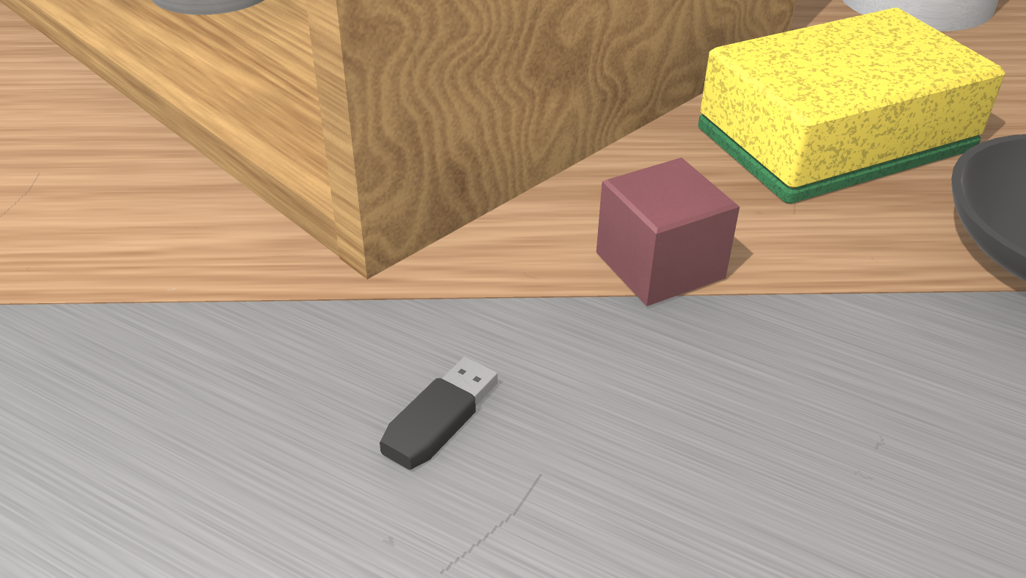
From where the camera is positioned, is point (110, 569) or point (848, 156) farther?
point (848, 156)

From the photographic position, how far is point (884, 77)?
13.98 inches

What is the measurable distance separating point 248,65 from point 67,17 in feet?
0.321

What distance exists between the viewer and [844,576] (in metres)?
0.238

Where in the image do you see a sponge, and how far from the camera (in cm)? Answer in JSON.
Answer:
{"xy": [846, 102], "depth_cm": 34.1}

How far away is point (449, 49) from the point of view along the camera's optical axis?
11.67 inches

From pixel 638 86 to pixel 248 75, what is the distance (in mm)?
155

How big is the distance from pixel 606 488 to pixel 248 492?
9.3 centimetres

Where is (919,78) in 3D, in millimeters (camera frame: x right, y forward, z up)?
(147, 355, 76)

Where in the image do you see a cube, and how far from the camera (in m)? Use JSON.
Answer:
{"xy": [665, 229], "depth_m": 0.292}

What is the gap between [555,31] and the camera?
328 mm

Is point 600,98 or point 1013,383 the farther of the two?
point 600,98

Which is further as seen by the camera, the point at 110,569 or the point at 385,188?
the point at 385,188

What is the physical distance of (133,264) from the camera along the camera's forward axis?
1.065 ft

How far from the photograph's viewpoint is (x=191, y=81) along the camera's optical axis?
38.8 centimetres

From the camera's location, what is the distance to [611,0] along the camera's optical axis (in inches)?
13.43

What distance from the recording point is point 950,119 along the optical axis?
36.4cm

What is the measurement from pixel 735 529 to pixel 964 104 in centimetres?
20.4

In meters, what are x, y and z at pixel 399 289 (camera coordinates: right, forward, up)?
(-0.037, 0.317, 0.000)
